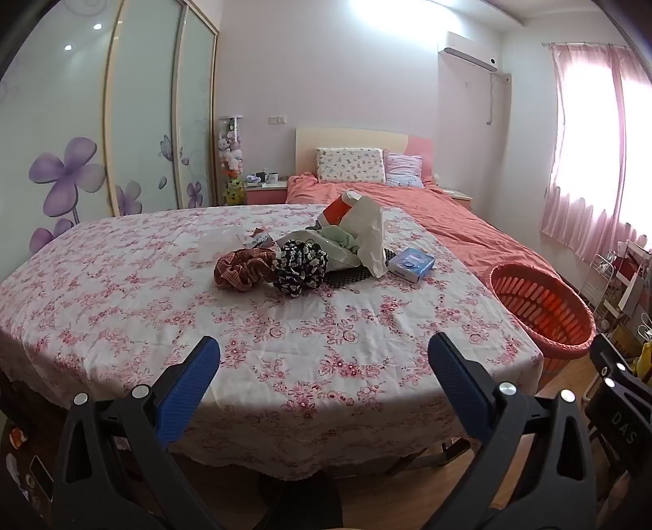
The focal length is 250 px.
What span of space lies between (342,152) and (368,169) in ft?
0.982

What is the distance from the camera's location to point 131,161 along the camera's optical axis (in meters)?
1.032

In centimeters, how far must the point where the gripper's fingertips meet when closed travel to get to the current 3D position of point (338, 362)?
11.2

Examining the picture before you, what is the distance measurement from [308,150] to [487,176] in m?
2.376

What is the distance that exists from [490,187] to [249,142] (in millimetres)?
3110

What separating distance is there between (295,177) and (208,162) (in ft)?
3.072

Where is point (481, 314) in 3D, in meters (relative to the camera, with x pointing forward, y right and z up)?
(0.289, 0.211, -0.066)

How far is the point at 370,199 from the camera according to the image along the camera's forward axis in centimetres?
38.2

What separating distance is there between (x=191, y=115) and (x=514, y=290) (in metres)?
2.402

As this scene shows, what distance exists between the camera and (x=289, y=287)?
0.300m

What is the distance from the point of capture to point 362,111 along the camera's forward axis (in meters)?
2.289

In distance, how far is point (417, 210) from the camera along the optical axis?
1.683m

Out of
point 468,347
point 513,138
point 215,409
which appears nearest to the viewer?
point 215,409

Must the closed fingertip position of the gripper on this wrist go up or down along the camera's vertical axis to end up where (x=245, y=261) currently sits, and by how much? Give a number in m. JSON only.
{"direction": "up", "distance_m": 0.041}

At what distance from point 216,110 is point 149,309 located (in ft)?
8.723

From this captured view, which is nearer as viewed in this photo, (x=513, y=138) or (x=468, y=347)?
(x=468, y=347)

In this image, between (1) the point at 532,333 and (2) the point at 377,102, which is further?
(2) the point at 377,102

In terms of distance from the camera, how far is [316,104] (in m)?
2.216

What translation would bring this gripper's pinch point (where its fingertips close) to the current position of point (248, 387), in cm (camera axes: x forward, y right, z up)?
(6.2, -6.6, -7.0)

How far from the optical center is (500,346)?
0.235m

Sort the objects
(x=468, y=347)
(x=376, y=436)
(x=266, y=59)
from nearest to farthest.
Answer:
(x=376, y=436) < (x=468, y=347) < (x=266, y=59)

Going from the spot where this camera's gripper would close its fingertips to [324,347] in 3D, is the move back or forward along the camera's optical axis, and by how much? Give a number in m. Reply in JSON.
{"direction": "forward", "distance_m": 0.112}

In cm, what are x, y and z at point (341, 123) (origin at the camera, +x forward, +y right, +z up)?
(234.0, 17.3, 149.3)

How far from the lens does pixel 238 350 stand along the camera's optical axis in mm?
231

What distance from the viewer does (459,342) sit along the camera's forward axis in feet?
0.811

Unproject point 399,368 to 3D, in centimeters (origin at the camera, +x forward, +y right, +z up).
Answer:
(21.8, 7.1, -9.7)

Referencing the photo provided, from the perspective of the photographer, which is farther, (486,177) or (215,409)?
(486,177)
